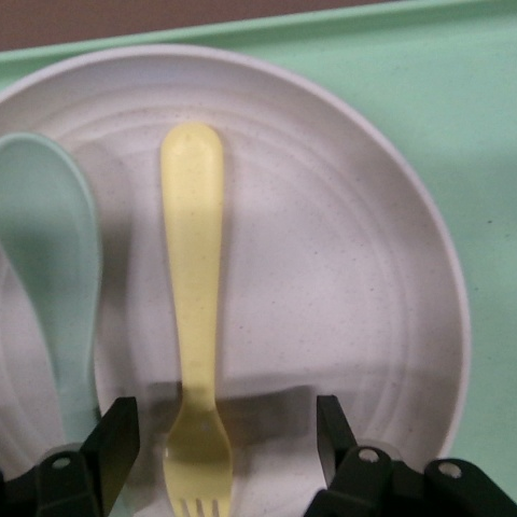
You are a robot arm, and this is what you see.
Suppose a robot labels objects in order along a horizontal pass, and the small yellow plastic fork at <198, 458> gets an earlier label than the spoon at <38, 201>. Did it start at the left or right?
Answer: right
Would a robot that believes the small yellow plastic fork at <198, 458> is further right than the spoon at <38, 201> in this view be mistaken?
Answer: no
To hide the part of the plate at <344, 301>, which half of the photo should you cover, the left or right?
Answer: right
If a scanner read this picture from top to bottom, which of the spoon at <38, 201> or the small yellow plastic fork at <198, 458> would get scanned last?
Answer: the small yellow plastic fork
